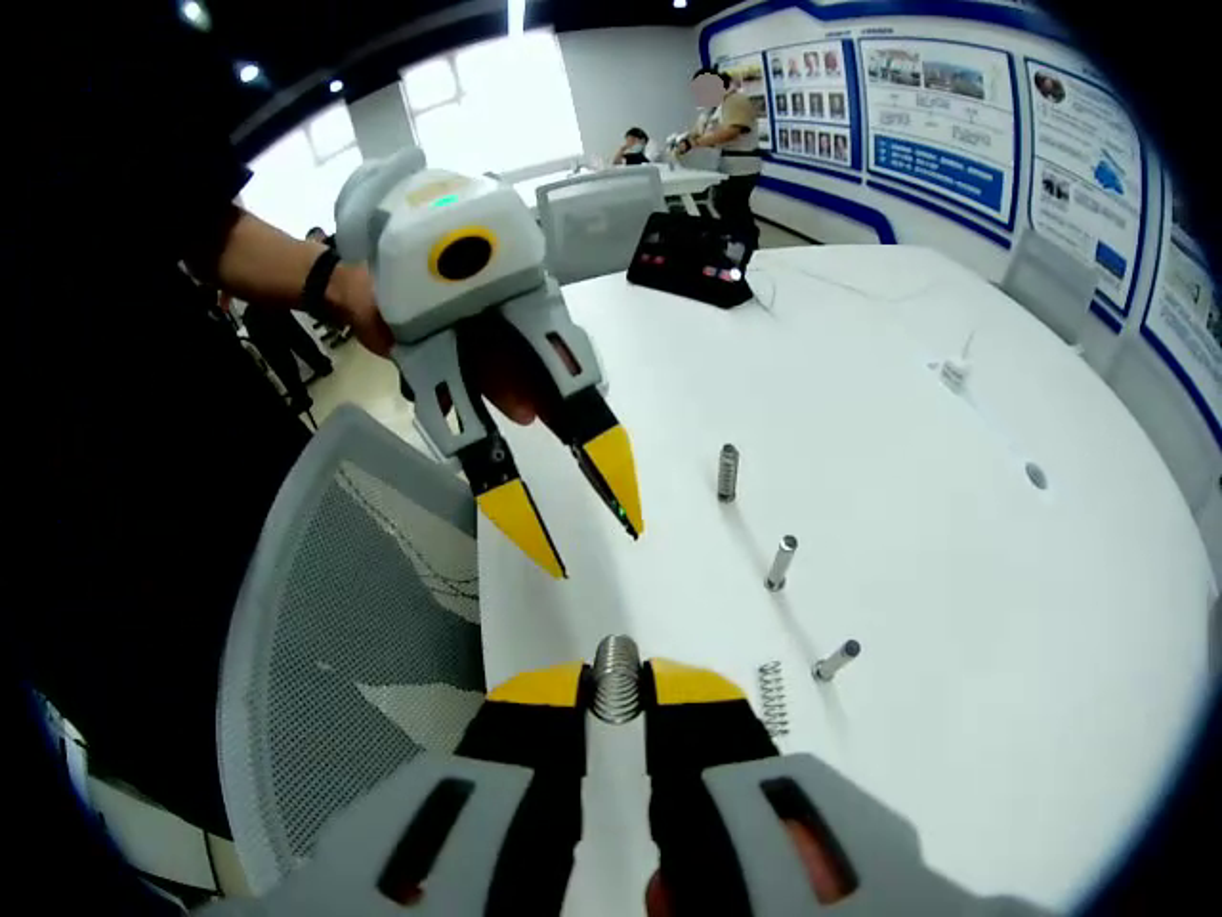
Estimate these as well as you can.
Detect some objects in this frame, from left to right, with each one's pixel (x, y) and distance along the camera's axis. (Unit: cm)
- gray mesh chair: [592, 226], 124.0 cm
- black case: [694, 256], 57.9 cm
- metal bolt: [787, 547], 23.3 cm
- metal bolt: [829, 667], 20.3 cm

